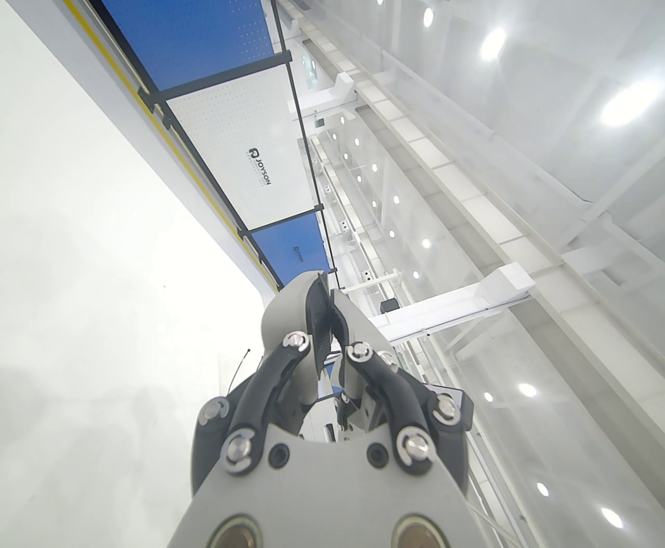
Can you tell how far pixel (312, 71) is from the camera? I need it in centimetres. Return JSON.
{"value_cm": 612.6}

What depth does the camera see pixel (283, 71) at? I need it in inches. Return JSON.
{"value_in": 61.6}

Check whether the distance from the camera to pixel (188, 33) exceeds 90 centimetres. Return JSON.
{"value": true}

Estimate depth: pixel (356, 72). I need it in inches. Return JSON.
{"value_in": 211.5}

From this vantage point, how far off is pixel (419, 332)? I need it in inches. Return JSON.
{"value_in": 134.1}

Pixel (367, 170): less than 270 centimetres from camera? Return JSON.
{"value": false}

